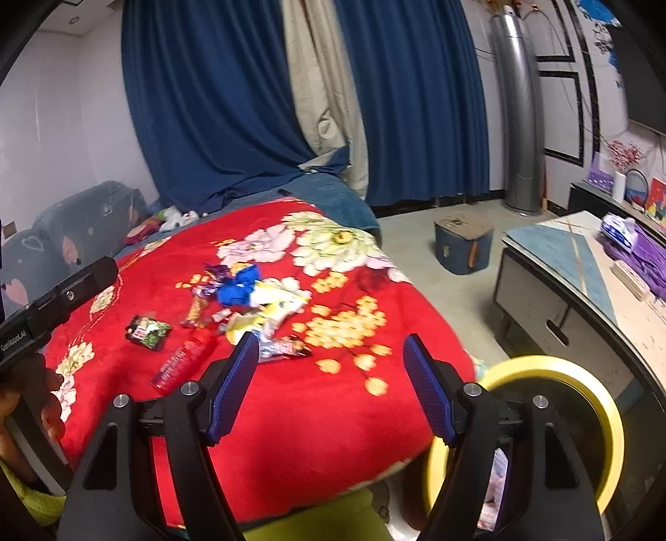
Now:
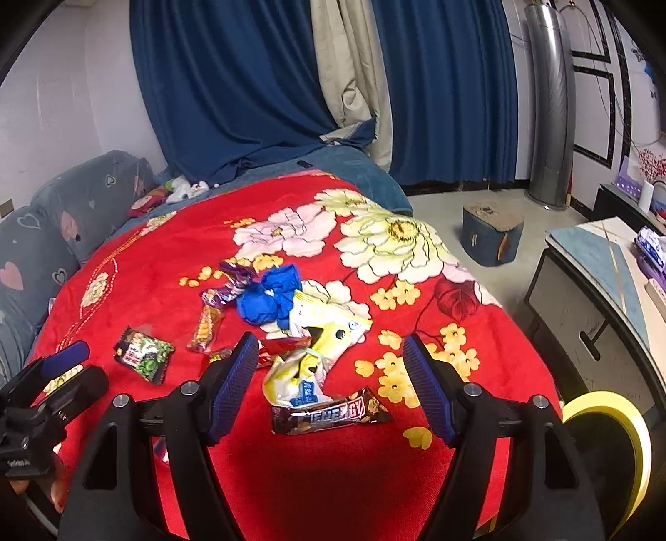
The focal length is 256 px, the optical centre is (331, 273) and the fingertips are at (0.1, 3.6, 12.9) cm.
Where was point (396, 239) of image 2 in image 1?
[336, 244]
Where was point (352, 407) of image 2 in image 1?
[284, 345]
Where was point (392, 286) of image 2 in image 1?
[327, 276]
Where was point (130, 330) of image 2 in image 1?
[138, 316]
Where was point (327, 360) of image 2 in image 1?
[273, 320]
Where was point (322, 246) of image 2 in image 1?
[283, 254]
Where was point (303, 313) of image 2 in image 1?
[260, 294]
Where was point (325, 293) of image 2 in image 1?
[280, 285]
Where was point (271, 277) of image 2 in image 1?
[241, 275]
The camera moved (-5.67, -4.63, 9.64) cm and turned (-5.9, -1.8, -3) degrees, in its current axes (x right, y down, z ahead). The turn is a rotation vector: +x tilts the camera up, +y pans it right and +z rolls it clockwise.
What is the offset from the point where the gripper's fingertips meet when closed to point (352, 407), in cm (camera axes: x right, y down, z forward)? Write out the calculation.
Same point in image 1: (284, 345)
Lens distortion: too large to triangulate
Depth ≈ 15.5 cm
Right of the camera ≈ 1.4 cm
Down from the camera ≈ 9.0 cm
Offset = (right, down, depth) - fingertips = (1.4, 9.0, 15.5) - (0.1, 3.6, 12.9) = (1.3, 5.4, 2.6) cm
Would the fingertips close on that exact spot? no
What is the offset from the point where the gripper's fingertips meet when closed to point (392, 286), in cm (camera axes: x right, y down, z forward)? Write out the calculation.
Same point in image 1: (327, 276)
Lens distortion: small
Without the rotation = (327, 276) rotated by (5.9, 1.8, 3) degrees = (336, 250)
Disparity in x = 336 - 392 = -56 px
Pixels from centre = 336 - 331 = 5 px
Depth = (focal length · move right - pixels from centre · move ahead) / disparity = (256 · (-5.67) - 5 · 9.64) / (-56) = (-1451.52 - 48.2) / (-56) = -1499.72 / (-56) = 26.8 cm
Right of the camera ≈ 6.6 cm
Down from the camera ≈ 1.4 cm
Offset = (right, down, depth) - fingertips = (6.6, 1.4, 26.8) - (0.1, 3.6, 12.9) = (6.5, -2.2, 13.9) cm
Would the fingertips close on that exact spot? no
